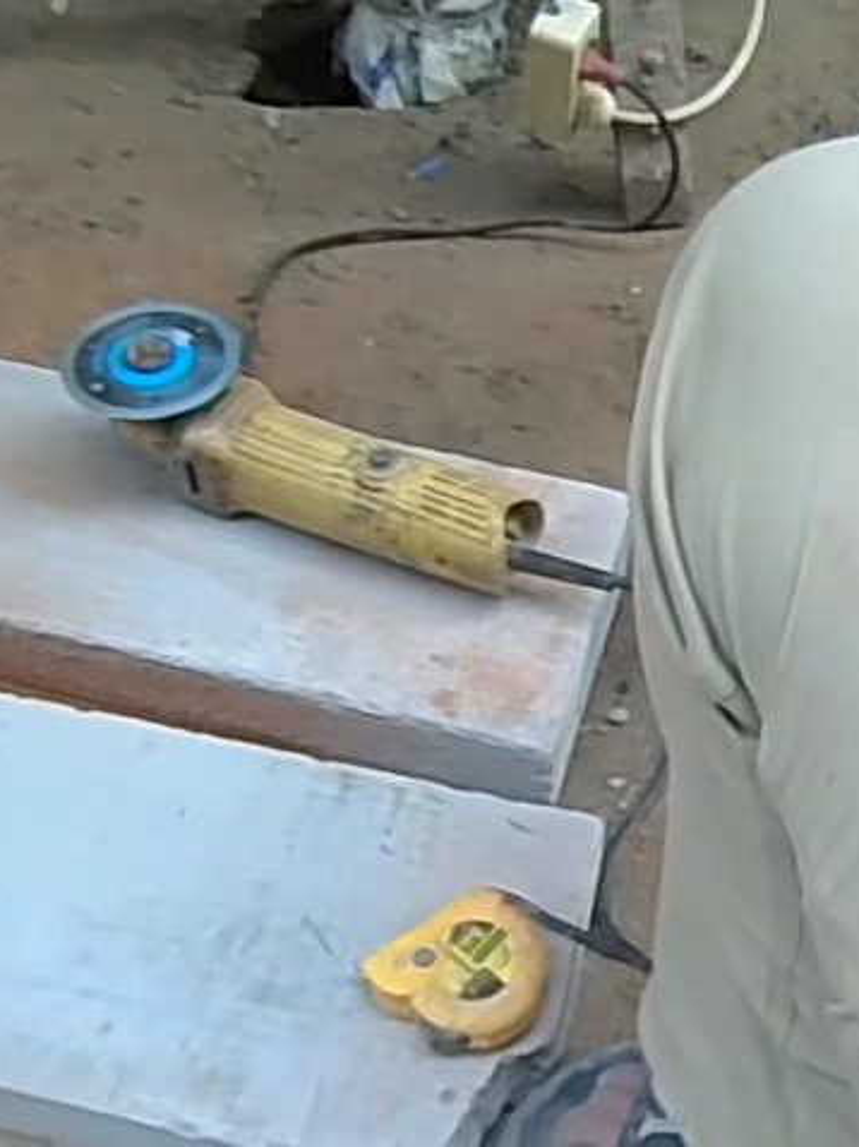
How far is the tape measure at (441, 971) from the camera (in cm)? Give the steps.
Edge pixels: (384, 1011), (533, 917)
Actual size ≈ 8.1 cm
Apparent size = √((533 - 384)² + (1011 - 917)²) = 176 px
Focal length ≈ 1380 px
Depth = focal length · actual size / apparent size = 1380 · 8.1 / 176 = 63.5 cm
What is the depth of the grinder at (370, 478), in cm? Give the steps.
Edge pixels: (115, 310), (605, 590)
Actual size ≈ 32.7 cm
Apparent size = √((605 - 115)² + (590 - 310)²) = 564 px
Depth = focal length · actual size / apparent size = 1380 · 32.7 / 564 = 80.0 cm
